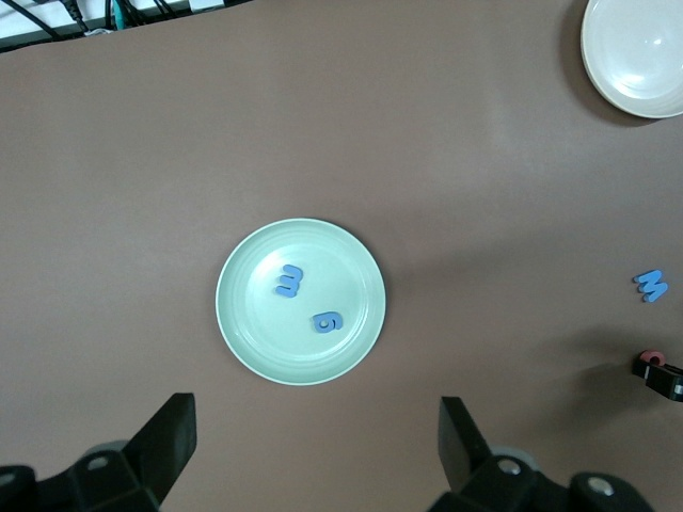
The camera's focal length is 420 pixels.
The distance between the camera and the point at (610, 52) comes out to 0.514 m.
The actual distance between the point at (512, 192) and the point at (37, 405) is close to 0.644 m.
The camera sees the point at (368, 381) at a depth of 0.527 m.
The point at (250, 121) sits 0.493 m from the camera.
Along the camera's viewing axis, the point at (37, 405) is 0.500 m out.
